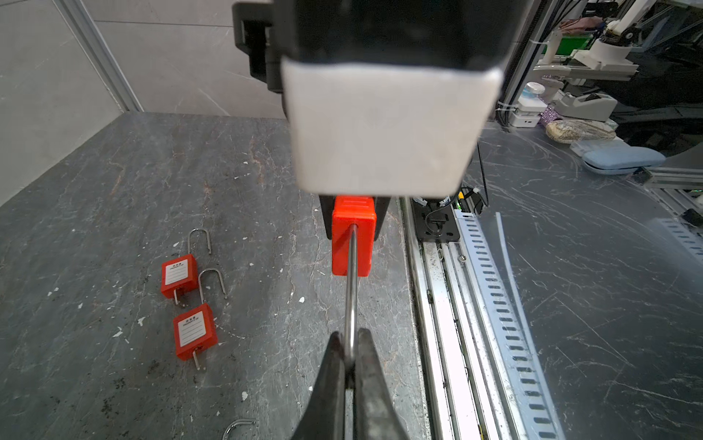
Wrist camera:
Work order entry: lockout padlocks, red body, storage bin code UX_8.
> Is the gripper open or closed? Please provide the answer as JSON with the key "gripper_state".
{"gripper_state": "closed"}
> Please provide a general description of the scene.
The photo shows a dark grey work surface with red padlocks lying on the left and another red object in the centre, near the gripper. Metal rails and a perforated strip run along the surface to the right of the centre. Assorted equipment and other items are visible in the background at the upper right.
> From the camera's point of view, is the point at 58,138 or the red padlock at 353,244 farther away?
point at 58,138
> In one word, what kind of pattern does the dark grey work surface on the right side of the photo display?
Veined
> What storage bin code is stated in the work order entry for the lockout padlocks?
The stated storage bin code is UX_8.
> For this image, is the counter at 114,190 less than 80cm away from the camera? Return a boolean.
true
